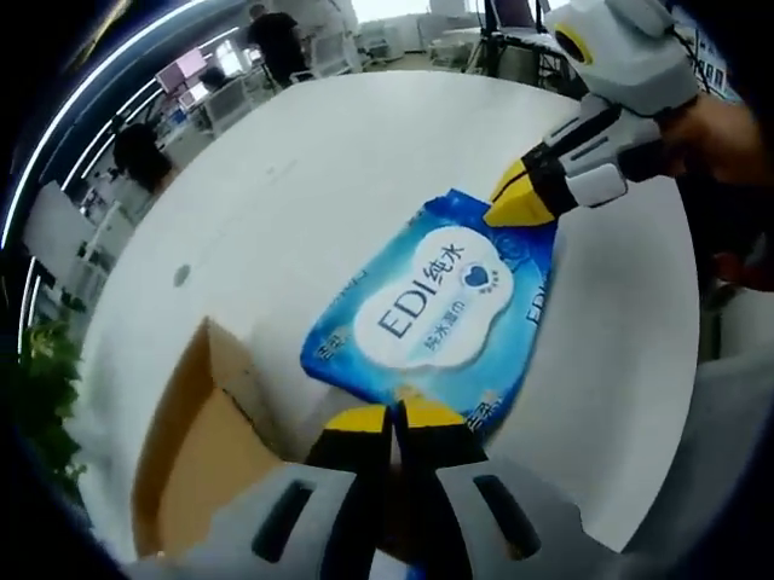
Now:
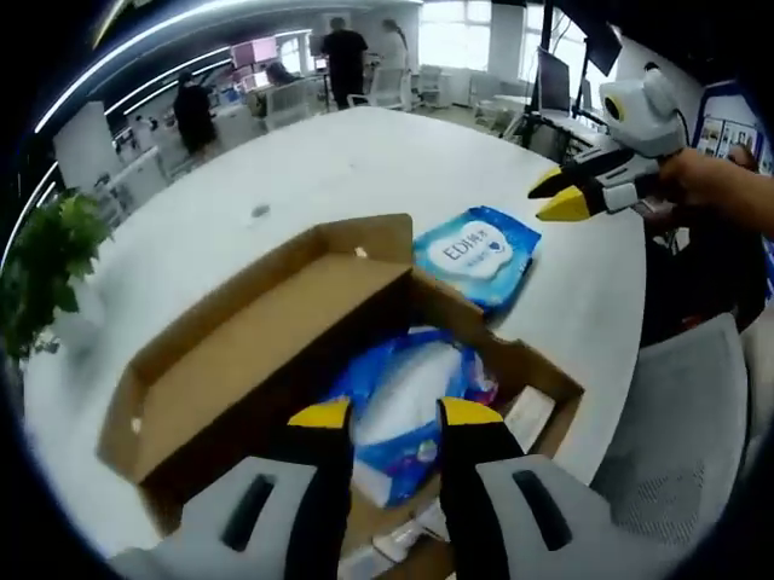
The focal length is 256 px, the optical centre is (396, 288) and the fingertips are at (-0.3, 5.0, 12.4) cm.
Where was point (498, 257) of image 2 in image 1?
[487, 304]
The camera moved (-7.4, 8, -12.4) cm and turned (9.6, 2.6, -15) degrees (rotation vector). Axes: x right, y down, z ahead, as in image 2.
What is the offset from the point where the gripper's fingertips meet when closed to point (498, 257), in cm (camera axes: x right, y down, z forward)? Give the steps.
Match in image 1: (487, 304)
Lens distortion: small
With the camera's turn undone = (487, 304) rotated by (-9.6, -2.6, 15) degrees = (464, 369)
Parallax in y = 369 − 257 = 112 px
Pixels from centre = 369 − 288 = 81 px
Depth = (focal length × move down − pixels from centre × move ahead) / parallax = (256 × 8 − 81 × (-12.4)) / 112 = (2048 − (-1004.4)) / 112 = 3052.4 / 112 = 27.3 cm
Right of the camera ≈ 11.6 cm
Down from the camera ≈ -3.4 cm
From the fingertips = (right, down, depth) − fingertips = (11.6, -3.4, 27.3) − (-0.3, 5.0, 12.4) = (11.9, -8.4, 14.9) cm
Between the fingers? no
